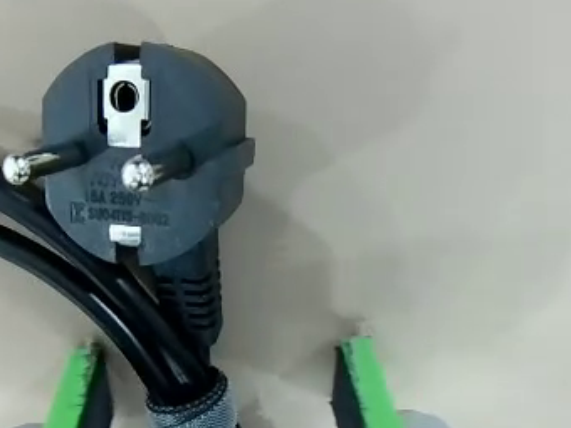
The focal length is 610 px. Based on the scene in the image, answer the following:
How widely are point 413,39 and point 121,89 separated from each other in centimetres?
6.8

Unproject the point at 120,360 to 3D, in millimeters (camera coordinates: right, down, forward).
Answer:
(-41, 36, 144)

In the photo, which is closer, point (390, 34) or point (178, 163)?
point (178, 163)

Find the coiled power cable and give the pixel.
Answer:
[146,188]

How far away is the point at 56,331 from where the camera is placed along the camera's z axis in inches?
5.50

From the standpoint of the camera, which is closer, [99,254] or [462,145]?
[99,254]

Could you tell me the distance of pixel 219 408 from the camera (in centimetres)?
12.9

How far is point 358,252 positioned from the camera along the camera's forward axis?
14.4 centimetres

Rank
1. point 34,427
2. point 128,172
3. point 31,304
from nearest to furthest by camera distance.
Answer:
point 128,172, point 34,427, point 31,304

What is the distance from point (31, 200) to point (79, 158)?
32 millimetres

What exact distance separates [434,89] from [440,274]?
0.04 metres

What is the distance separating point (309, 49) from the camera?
0.13 metres

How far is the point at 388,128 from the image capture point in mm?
136

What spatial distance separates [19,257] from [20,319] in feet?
0.08

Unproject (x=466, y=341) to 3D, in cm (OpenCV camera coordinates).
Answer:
(4.9, 3.3, 15.6)

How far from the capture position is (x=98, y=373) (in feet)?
0.45

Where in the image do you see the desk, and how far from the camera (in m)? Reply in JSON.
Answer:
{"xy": [528, 103], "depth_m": 0.138}

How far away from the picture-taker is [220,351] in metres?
0.15

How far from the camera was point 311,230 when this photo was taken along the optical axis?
140 mm
